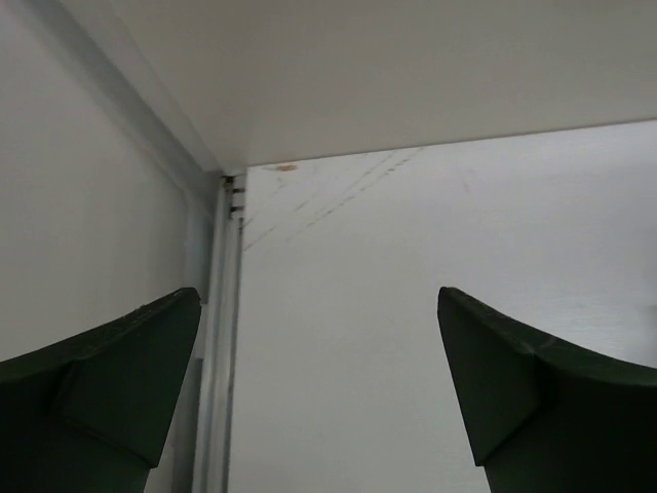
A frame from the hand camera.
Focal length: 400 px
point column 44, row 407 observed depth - 7.1 cm.
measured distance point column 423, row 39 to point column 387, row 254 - 23.5 cm.
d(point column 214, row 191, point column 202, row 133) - 13.2 cm.
